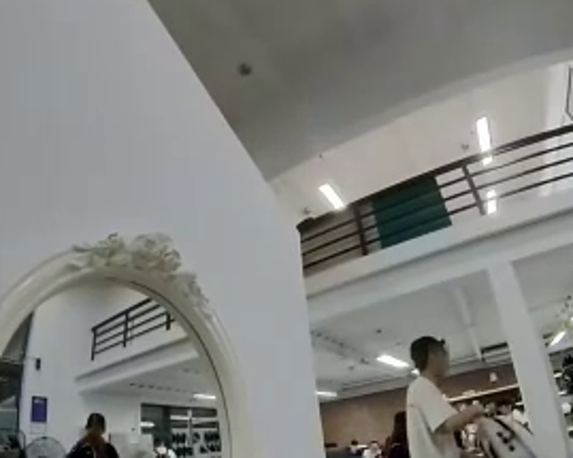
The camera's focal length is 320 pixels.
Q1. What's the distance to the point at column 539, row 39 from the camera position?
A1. It's roughly 3150 mm from the lens.

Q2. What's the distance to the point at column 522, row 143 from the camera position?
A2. It's roughly 2979 mm from the lens.

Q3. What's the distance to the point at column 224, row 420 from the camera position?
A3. It's roughly 607 mm from the lens.

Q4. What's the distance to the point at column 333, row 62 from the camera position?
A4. It's roughly 4083 mm from the lens.

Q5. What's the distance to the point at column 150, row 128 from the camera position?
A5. It's roughly 784 mm from the lens.

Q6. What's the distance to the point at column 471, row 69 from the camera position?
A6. It's roughly 3651 mm from the lens.

